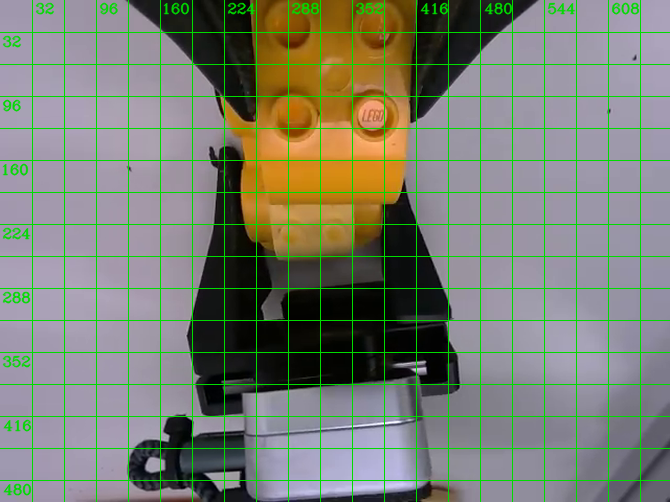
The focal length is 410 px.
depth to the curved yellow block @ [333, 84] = 79 mm
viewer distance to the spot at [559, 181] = 189 mm
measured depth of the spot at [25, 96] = 162 mm
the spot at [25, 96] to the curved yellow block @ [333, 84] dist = 151 mm
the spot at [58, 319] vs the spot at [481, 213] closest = the spot at [481, 213]
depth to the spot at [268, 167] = 87 mm
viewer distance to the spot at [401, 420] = 92 mm
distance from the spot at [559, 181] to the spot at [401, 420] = 150 mm
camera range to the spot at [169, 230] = 201 mm
